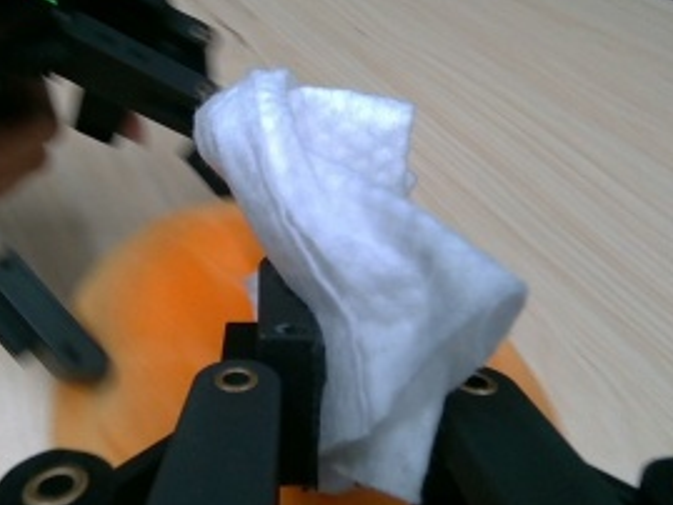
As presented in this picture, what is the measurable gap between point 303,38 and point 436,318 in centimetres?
34.5

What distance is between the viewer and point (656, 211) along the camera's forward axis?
11.75 inches

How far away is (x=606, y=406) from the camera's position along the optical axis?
0.222 metres

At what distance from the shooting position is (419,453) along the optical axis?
0.224ft

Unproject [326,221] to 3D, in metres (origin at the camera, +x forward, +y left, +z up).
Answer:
(0.078, 0.002, 0.004)

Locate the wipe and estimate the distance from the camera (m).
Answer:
(351,241), 0.075 m

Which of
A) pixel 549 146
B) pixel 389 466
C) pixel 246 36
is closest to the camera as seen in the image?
pixel 389 466

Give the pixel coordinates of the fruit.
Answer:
(163,301)

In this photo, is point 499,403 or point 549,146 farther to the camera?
point 549,146

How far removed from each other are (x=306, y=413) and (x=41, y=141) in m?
0.155

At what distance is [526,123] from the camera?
33.6 cm

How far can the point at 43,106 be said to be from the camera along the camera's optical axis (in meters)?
0.174

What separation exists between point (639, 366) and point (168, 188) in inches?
8.83

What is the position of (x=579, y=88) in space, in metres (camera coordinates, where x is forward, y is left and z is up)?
(0.367, -0.153, 0.104)

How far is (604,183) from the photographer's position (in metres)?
0.308

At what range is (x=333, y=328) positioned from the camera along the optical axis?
0.244 feet

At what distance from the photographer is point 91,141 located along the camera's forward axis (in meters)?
0.287
